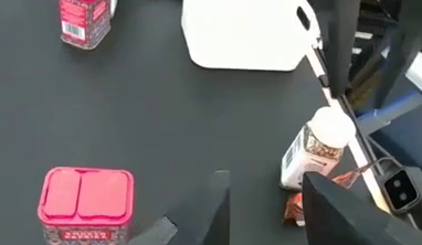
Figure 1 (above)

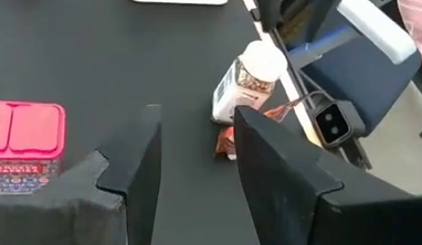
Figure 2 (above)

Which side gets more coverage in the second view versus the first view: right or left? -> Right.
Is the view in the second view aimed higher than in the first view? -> No.
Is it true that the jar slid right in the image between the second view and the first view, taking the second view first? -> Yes.
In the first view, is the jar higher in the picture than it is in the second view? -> No.
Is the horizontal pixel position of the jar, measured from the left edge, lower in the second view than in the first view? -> Yes.
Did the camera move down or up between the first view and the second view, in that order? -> Down.
